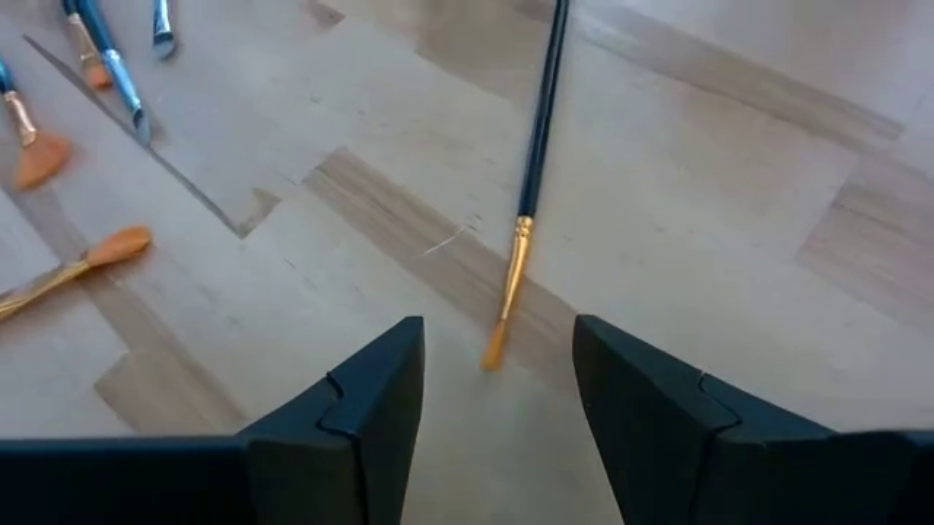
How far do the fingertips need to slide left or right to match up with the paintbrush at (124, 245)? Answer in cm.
It comes to 11.8 cm left.
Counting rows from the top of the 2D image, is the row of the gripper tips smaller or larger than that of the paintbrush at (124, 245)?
The row number is larger for the gripper tips.
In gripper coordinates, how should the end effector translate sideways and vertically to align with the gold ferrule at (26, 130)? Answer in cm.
Go 17.5 cm left and 3.8 cm up.
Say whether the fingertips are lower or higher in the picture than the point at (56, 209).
In the picture, the fingertips appear lower than the point at (56, 209).
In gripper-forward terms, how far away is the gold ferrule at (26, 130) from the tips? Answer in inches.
3.4 in more.
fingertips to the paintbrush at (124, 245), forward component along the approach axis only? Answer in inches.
Something like 1.8 in.
